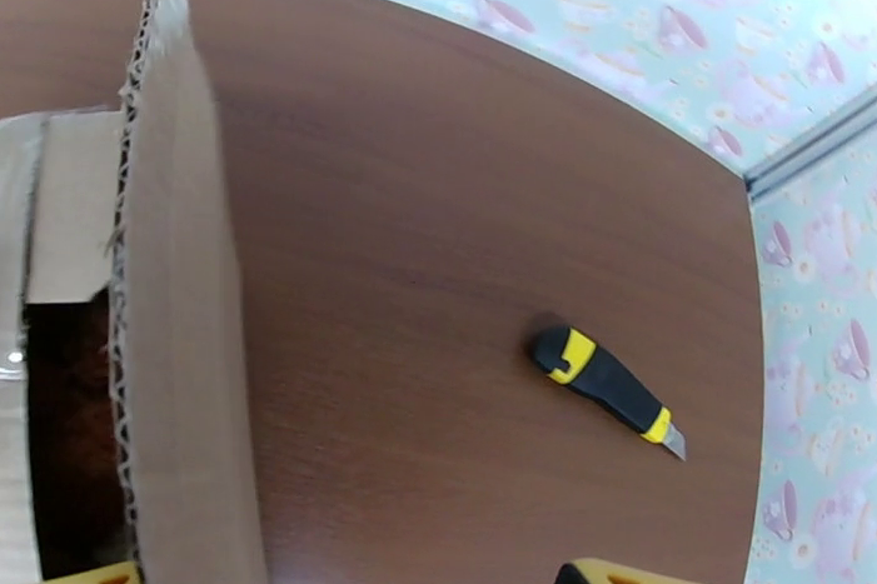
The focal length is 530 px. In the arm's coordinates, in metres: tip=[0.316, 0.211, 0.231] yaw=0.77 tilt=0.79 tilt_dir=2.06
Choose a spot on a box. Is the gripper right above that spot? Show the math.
Box: at (43, 208)
Where the gripper would land: (280, 503)
Gap right in the image ≈ -0.101 m
Gap up in the image ≈ 0.099 m
Image right, in the arm's axes = (cos(yaw), sin(yaw)) = (cos(0.77), sin(0.77)) = (0.718, 0.696)
Image up, in the arm's axes = (-sin(yaw), cos(yaw)) = (-0.696, 0.718)
Move = gap right × image right + gap up × image up = -0.101 × (0.718, 0.696) + 0.099 × (-0.696, 0.718) = (-0.141, 0.001) m
New position = tip + move = (0.316, 0.211) + (-0.141, 0.001) = (0.175, 0.212) m
Length of the move = √((-0.141)² + 0.001²) = 0.141 m
Lined up (within 0.02 m)? 0.141 ≥ 0.02, so no
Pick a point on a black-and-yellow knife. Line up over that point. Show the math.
Black-and-yellow knife: at (574, 362)
Where the gripper would land: (280, 503)
Gap right in the image ≈ 0.193 m
Gap up in the image ≈ 0.089 m
Image right, in the arm's axes = (cos(yaw), sin(yaw)) = (cos(0.77), sin(0.77)) = (0.718, 0.696)
Image up, in the arm's axes = (-sin(yaw), cos(yaw)) = (-0.696, 0.718)
Move = gap right × image right + gap up × image up = 0.193 × (0.718, 0.696) + 0.089 × (-0.696, 0.718) = (0.077, 0.198) m
New position = tip + move = (0.316, 0.211) + (0.077, 0.198) = (0.393, 0.409) m
Length of the move = √(0.077² + 0.198²) = 0.212 m
Lined up before the move (within 0.02 m)? 0.212 ≥ 0.02, so no
